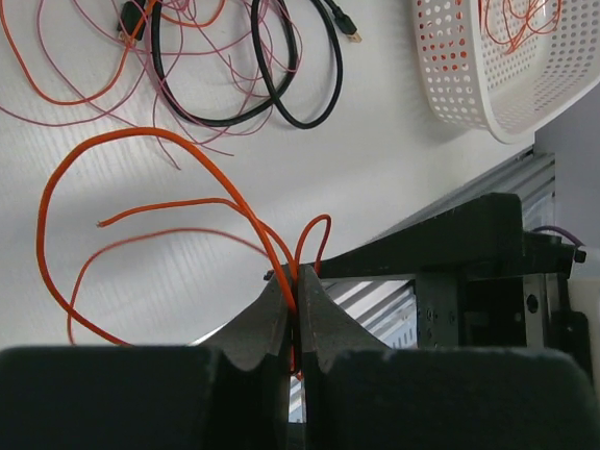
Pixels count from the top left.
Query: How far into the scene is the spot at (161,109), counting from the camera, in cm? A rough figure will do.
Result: 29
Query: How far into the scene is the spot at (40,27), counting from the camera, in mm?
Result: 239
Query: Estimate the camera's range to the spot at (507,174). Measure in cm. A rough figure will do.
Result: 64
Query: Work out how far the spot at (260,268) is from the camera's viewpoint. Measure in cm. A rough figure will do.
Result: 36
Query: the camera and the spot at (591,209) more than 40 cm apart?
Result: Yep
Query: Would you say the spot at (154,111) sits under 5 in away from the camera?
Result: Nope
